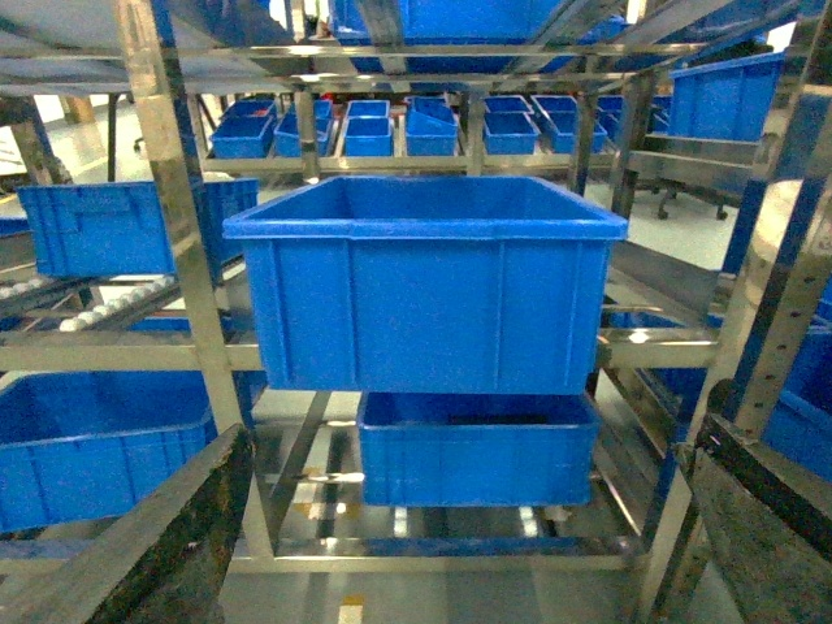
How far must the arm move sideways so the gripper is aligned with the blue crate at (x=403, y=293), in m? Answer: Left 0.029 m
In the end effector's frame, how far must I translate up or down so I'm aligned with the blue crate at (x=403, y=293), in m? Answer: Down 0.145 m
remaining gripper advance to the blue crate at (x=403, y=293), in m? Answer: About 0.345 m
